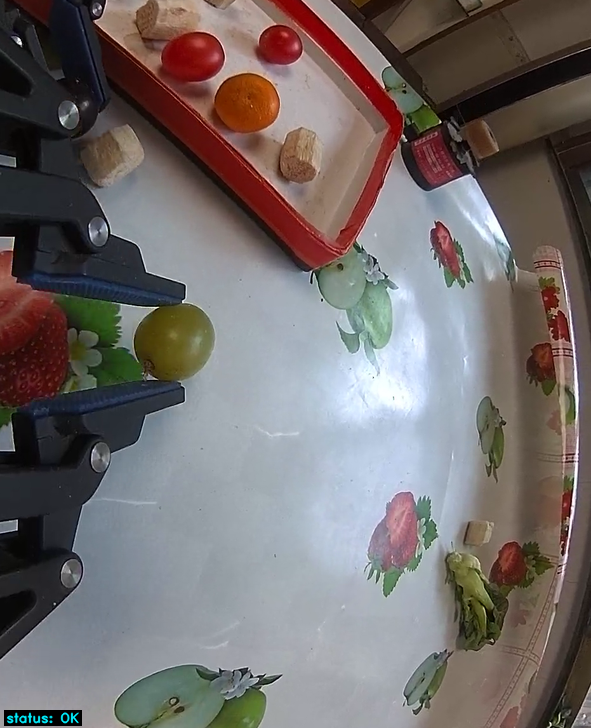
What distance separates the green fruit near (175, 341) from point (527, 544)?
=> 47.3 cm
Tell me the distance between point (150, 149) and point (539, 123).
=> 198.7 cm
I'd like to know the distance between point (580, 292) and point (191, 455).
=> 151.0 cm
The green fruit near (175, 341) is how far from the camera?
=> 11.8 cm
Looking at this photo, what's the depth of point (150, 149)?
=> 15.7 cm
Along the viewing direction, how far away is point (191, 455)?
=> 15.6 cm
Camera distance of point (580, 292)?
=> 114.7 cm
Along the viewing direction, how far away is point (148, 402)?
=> 9.9 cm
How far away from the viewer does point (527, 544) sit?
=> 37.8 cm
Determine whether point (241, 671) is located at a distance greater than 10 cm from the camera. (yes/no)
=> yes
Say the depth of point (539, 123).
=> 132.5 cm
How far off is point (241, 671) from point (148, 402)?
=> 15.8 cm
